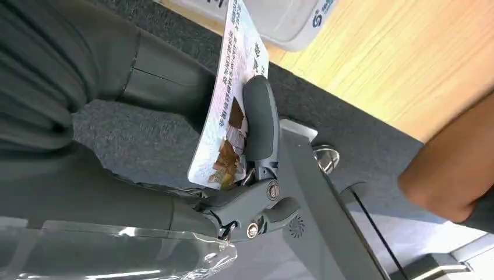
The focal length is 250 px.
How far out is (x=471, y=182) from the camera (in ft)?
1.402

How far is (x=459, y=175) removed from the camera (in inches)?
17.08

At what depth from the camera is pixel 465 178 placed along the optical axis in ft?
1.410

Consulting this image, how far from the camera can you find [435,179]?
1.517 ft
